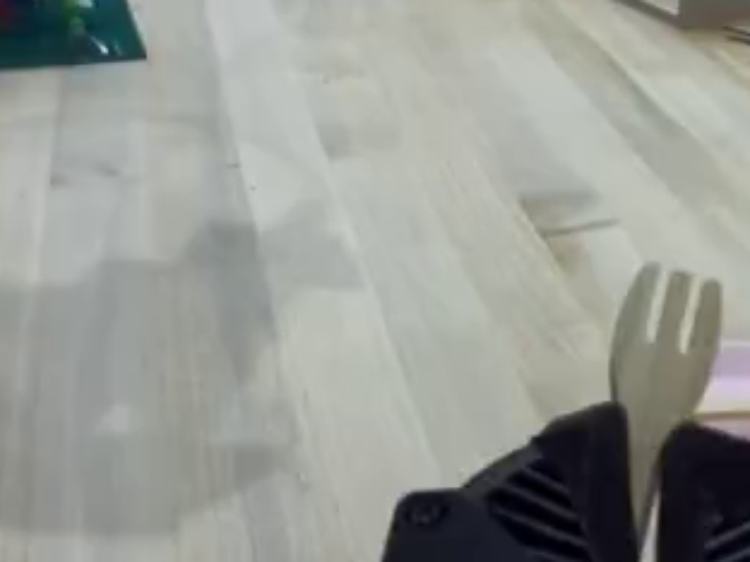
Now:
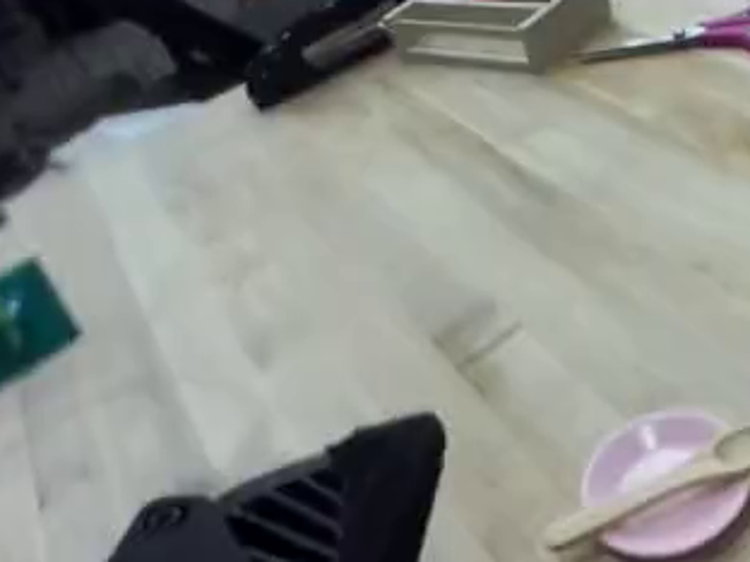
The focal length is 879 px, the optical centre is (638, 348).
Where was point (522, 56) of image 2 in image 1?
[673, 8]
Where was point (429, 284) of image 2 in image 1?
[529, 153]
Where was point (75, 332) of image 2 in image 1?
[141, 53]
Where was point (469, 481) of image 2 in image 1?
[529, 334]
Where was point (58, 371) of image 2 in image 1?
[111, 76]
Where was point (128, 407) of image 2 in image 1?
[176, 136]
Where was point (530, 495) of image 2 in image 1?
[591, 369]
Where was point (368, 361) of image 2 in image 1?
[449, 193]
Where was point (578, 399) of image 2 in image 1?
hidden
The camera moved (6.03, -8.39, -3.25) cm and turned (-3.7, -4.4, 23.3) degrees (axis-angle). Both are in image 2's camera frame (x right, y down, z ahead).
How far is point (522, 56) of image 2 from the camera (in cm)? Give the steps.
In image 1: (673, 8)
Lens distortion: small
Corrected for the turn = (673, 8) rotated by (3.7, 4.4, -23.3) degrees = (588, -57)
Disparity in y = -57 - 56 = -113 px
Pixels from centre = -57 - 348 = -405 px
Depth = (focal length * move down - pixels from centre * move ahead) / disparity = (879 * (-8.39) - (-405) * (-3.25)) / (-113) = (-7374.81 - 1316.25) / (-113) = -8691.06 / (-113) = 76.9 cm
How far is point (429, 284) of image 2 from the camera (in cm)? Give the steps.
In image 1: (529, 153)
Lens distortion: small
Corrected for the turn = (529, 153) rotated by (3.7, 4.4, -23.3) degrees = (514, 142)
Disparity in y = 142 - 284 = -142 px
Pixels from centre = 142 - 348 = -206 px
Depth = (focal length * move down - pixels from centre * move ahead) / disparity = (879 * (-8.39) - (-206) * (-3.25)) / (-142) = (-7374.81 - 669.5) / (-142) = -8044.31 / (-142) = 56.7 cm
